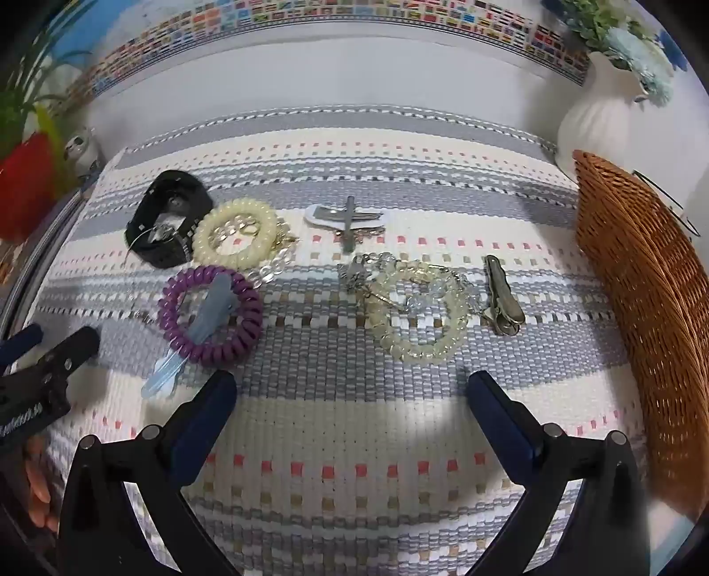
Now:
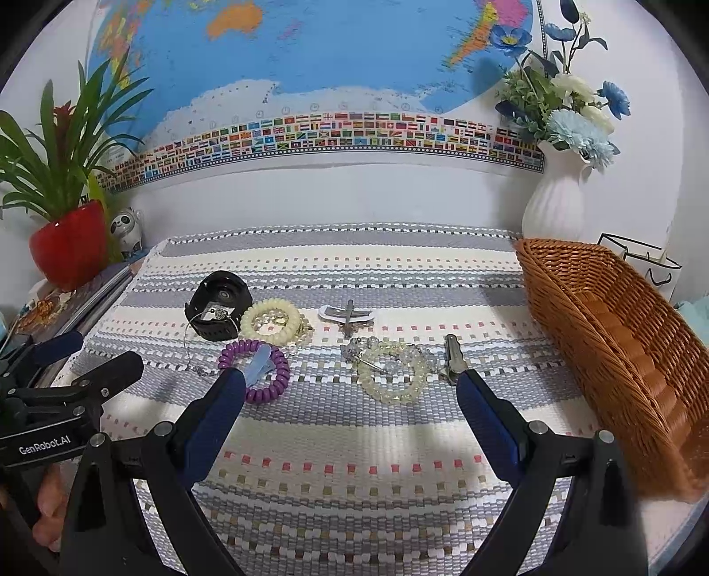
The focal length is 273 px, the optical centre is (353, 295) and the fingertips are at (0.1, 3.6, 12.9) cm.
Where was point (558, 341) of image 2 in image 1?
[610, 286]
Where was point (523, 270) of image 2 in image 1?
[580, 187]
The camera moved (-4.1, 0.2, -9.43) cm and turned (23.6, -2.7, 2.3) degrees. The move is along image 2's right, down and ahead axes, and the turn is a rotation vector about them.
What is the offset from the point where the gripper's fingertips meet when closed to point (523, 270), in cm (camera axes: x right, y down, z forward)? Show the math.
Same point in image 1: (580, 187)
Lens distortion: too large to triangulate
Depth ≈ 21.6 cm
Right of the camera ≈ 15.7 cm
Down from the camera ≈ -2.3 cm
Offset = (right, down, depth) - fingertips = (15.7, -2.3, 21.6) - (0.1, 3.6, 12.9) = (15.6, -5.9, 8.7) cm
Would closing now pinch that exact spot? no
